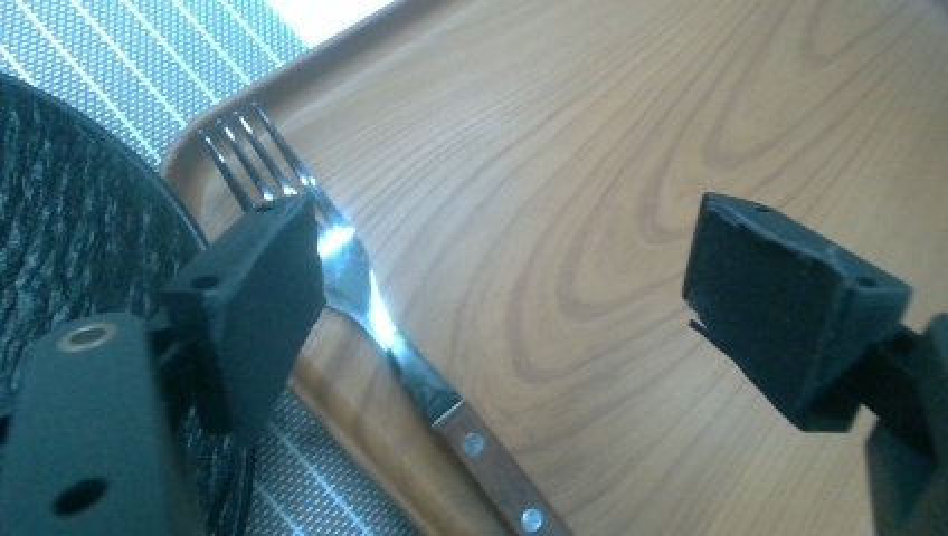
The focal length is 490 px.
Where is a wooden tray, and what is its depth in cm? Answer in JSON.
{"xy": [517, 132], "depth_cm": 17.8}
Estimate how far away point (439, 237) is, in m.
0.16
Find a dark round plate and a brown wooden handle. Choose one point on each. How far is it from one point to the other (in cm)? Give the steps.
Dark round plate: pixel (99, 235), depth ≈ 12.4 cm
Brown wooden handle: pixel (531, 505), depth ≈ 13.7 cm
Offset in the image plane ≈ 13.6 cm
Depth offset = 13.7 − 12.4 = 1.3 cm
Distance = √(offset in the image plane² + depth offset²) = √(13.6² + 1.3²) = 13.7 cm
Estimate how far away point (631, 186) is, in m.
0.18
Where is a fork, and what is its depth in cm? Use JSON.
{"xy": [349, 282], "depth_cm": 14.8}
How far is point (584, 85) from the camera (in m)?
0.19
